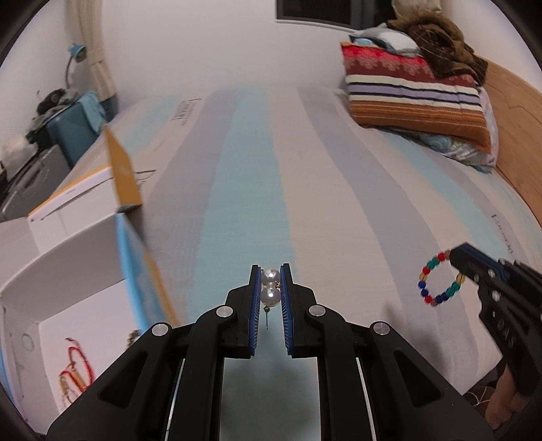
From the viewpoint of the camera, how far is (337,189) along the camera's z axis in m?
0.42

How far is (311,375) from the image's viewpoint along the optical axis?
0.637ft

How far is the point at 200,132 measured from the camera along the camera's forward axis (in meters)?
0.64

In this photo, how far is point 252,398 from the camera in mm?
176

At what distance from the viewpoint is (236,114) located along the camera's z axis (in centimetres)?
73.8

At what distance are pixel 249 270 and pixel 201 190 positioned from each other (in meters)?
0.22

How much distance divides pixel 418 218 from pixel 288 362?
376 mm

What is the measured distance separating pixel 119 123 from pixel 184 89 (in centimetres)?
40.7

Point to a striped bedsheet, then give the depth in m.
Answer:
[305,176], 0.458 m

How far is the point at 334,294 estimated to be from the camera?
0.864ft

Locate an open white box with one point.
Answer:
[68, 271]

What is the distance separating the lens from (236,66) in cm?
86.2

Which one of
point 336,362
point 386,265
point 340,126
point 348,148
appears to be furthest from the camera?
point 340,126

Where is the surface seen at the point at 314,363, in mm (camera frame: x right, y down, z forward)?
(54, 167, 204)

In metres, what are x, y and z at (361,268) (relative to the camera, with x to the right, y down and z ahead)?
(0.139, 0.069, 0.289)

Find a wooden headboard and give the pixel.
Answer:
(515, 112)

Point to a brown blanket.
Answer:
[447,46]

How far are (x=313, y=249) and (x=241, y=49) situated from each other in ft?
3.52

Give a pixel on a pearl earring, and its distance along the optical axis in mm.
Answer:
(270, 288), 117 mm

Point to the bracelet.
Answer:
(439, 280)

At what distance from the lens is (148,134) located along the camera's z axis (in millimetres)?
671

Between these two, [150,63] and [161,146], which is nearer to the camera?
[161,146]

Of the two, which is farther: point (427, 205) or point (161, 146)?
point (161, 146)
